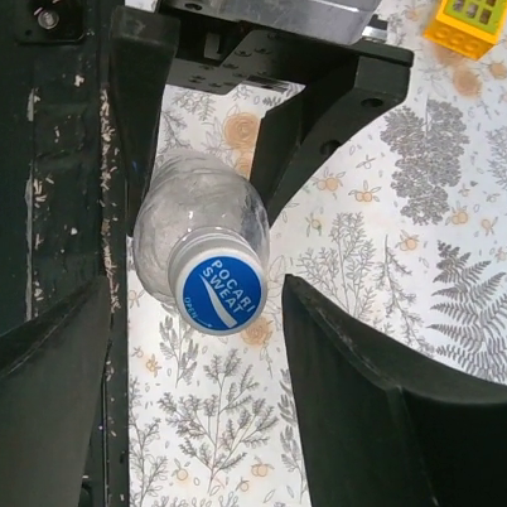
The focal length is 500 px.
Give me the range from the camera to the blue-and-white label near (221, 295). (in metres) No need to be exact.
0.16m

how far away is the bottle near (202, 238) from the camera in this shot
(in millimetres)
166mm

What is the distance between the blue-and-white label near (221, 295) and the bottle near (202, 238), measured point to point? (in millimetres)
21mm

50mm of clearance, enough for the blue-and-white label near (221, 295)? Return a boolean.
true

